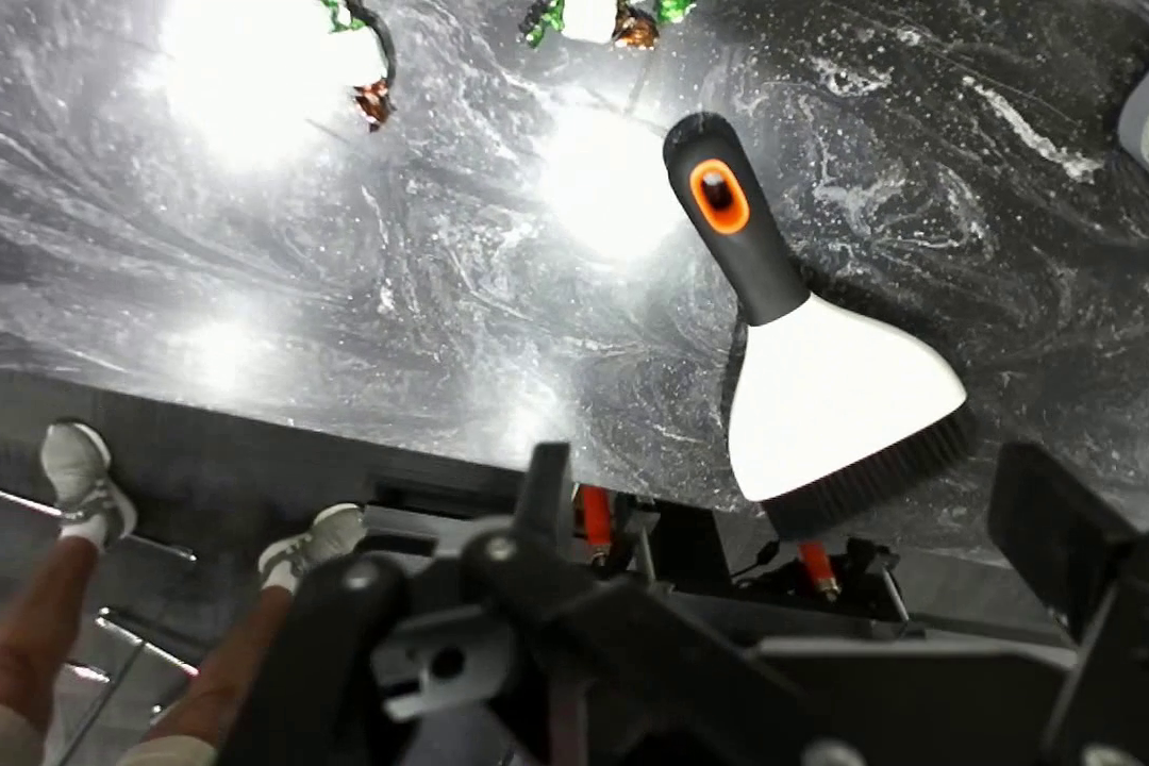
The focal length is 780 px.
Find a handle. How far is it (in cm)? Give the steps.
Position in the image: (714, 182)
Edge pixels: (684, 118), (777, 318)
Span in the image = √((777 − 684)² + (318 − 118)²) = 221 px
Actual span ≈ 11.5 cm
Distance from the camera = focal length × actual span / span in the image = 780 × 11.5 / 221 = 40.6 cm
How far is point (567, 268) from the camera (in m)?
0.407
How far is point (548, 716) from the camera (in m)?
0.100
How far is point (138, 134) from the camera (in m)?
0.348
